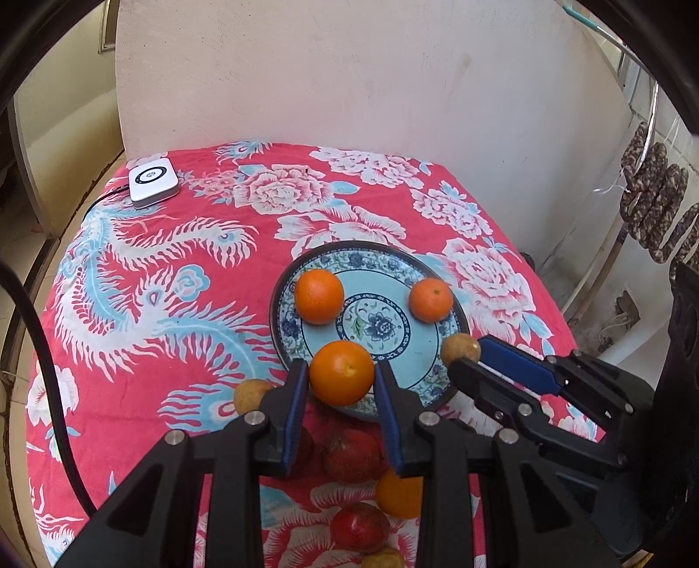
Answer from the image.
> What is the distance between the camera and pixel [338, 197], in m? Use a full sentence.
Seen from the camera, pixel [338, 197] lies at a depth of 0.293 m.
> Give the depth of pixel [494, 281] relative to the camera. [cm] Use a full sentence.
Measured from the camera, pixel [494, 281] is 26.1 cm away.
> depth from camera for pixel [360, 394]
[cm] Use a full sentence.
In this image, the depth of pixel [360, 394] is roughly 11.5 cm.
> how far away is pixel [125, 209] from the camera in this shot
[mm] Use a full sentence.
Pixel [125, 209] appears at a camera distance of 218 mm.
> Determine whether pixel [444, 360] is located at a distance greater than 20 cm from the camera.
No
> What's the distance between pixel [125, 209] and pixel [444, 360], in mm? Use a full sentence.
Taking depth into account, pixel [125, 209] and pixel [444, 360] are 338 mm apart.
